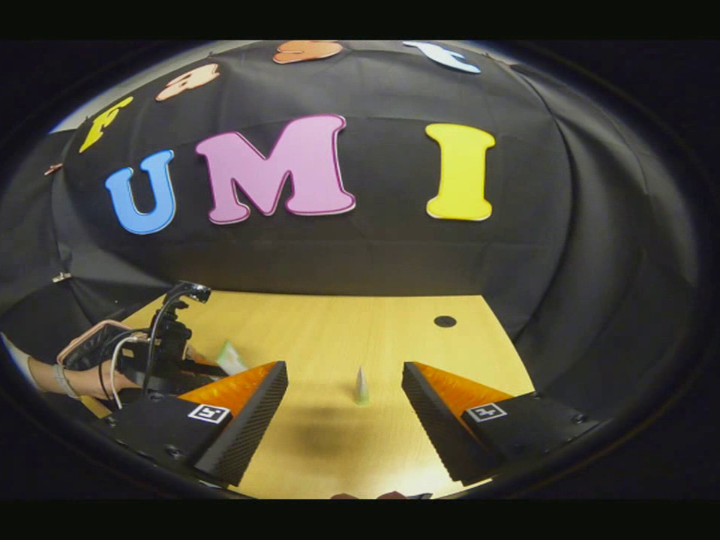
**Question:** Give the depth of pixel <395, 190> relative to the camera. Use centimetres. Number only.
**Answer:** 47.2

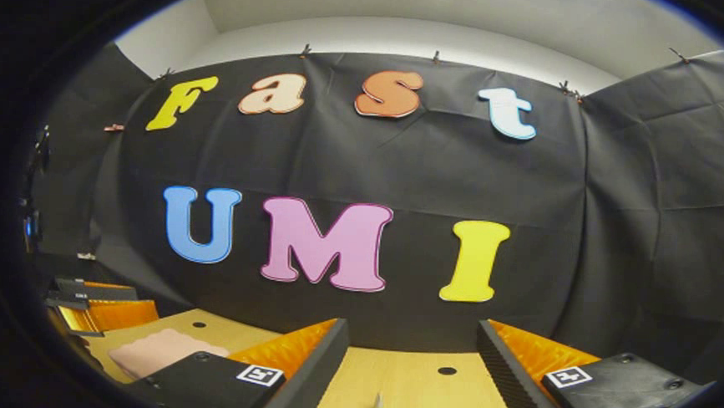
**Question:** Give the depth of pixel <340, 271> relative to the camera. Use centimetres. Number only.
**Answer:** 68.3

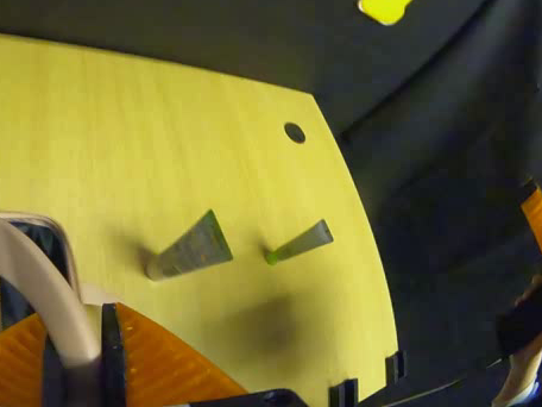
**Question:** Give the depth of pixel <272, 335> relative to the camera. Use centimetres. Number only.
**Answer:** 53.6

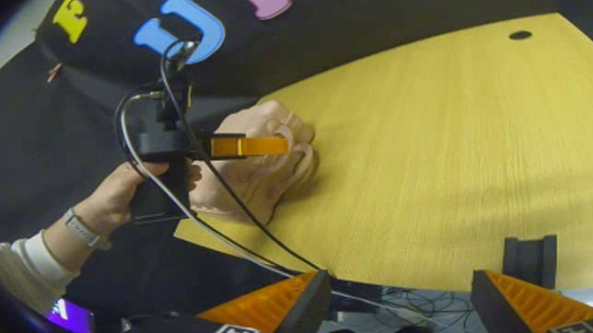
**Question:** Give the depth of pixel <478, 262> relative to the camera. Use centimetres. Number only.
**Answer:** 24.2

